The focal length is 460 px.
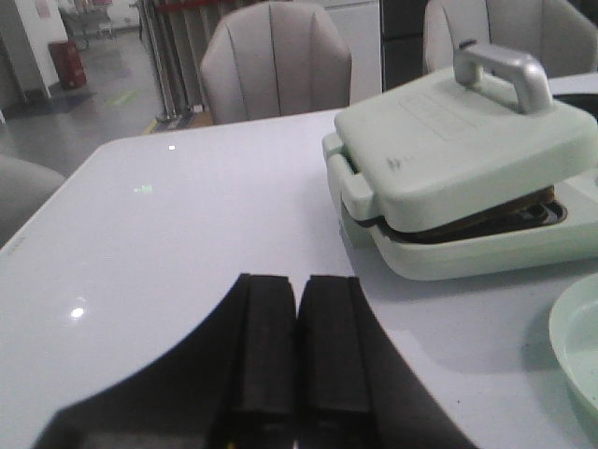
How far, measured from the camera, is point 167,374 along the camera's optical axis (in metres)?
0.074

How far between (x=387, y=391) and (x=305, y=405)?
0.014m

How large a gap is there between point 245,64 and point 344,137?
115.3 cm

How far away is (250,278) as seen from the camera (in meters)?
0.112

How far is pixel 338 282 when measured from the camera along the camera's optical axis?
111 millimetres

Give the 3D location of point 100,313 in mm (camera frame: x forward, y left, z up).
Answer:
(425, 184, -101)

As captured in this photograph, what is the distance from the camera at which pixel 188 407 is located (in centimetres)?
6.6

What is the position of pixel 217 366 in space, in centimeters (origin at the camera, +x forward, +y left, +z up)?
(7.7, 1.4, -2.7)

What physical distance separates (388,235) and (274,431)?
303mm

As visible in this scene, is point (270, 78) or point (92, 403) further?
point (270, 78)

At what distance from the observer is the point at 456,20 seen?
128.8 cm

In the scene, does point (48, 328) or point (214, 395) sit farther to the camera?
point (48, 328)

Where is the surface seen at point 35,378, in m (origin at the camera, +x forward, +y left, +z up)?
(0.361, 0.207, -0.136)

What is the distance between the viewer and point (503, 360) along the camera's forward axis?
31.7 centimetres

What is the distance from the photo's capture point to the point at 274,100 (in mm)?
1611

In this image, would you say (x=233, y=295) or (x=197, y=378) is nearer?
(x=197, y=378)

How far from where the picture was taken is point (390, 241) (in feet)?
1.169

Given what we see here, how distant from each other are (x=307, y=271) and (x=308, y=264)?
0.012 m

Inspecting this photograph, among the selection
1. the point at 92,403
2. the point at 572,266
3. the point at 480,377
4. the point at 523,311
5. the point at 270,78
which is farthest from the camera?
the point at 270,78

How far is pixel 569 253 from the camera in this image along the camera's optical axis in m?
0.363

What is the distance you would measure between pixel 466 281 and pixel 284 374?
351mm

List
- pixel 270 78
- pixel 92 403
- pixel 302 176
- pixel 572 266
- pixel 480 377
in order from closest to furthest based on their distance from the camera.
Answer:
pixel 92 403
pixel 480 377
pixel 572 266
pixel 302 176
pixel 270 78

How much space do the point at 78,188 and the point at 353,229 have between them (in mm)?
483
